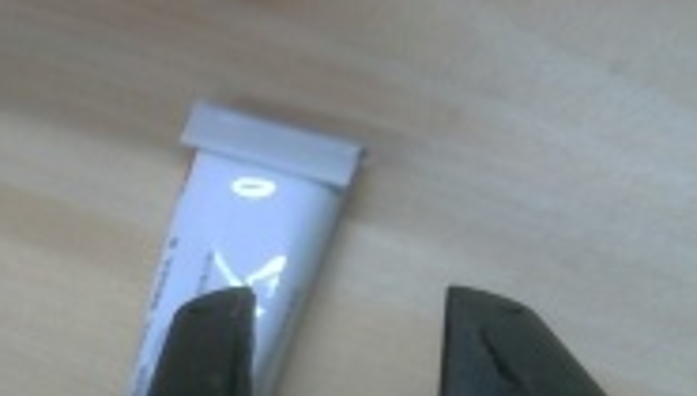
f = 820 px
Measured from the camera, the spot at pixel [62, 39] is 17.1 cm away.
The distance from the spot at pixel [160, 265] to the spot at pixel [62, 39] is 5.5 cm.
The real-world distance between the spot at pixel [653, 103] and the spot at pixel [502, 330] is approximately 7.4 cm.
In camera coordinates, the spot at pixel [340, 254] has a depth of 15.4 cm.
